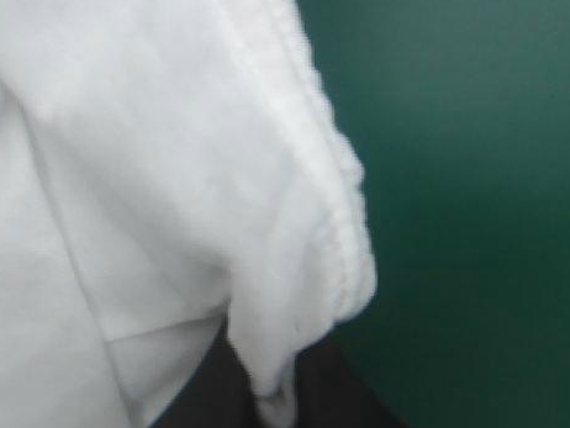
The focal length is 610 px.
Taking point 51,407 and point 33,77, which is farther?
point 51,407

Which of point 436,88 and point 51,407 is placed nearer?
point 436,88

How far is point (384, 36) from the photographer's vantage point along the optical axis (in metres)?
0.095

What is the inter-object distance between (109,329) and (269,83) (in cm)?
5.7

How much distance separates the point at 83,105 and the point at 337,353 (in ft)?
0.192

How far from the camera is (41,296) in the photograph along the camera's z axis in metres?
0.113

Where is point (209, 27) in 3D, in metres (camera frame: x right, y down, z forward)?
(-0.012, -0.030, 0.096)

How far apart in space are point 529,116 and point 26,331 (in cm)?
9.8

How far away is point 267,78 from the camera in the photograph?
98mm

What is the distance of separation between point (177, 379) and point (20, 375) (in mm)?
31

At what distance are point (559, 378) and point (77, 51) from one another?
10.8 centimetres

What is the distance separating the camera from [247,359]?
100 millimetres

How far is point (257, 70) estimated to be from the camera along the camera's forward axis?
9.8cm

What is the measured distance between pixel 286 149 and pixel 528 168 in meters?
0.041

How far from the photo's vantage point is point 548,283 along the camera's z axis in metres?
0.114

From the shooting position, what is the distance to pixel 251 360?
0.328ft

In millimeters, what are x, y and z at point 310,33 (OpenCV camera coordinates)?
(4, -28, 95)

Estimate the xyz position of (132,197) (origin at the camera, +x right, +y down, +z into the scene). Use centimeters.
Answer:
(-2.6, -0.3, 10.4)

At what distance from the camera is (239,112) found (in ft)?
0.329

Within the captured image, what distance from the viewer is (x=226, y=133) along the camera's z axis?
10.1 cm
